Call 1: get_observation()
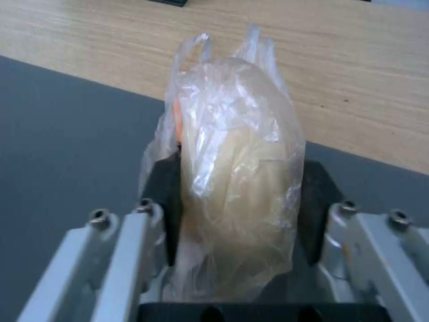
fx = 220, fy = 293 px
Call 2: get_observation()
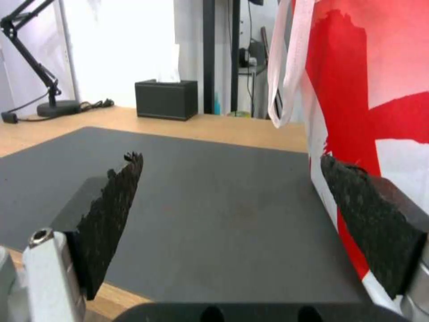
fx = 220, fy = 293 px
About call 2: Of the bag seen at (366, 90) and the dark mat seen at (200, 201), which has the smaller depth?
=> The bag.
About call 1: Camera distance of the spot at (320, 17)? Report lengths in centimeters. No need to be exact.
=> 26 centimeters.
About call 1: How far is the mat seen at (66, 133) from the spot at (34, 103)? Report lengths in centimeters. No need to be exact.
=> 4 centimeters.
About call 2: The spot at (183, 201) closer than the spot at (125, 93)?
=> Yes.
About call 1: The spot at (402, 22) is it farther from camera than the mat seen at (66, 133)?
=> Yes.
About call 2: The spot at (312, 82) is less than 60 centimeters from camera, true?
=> Yes.
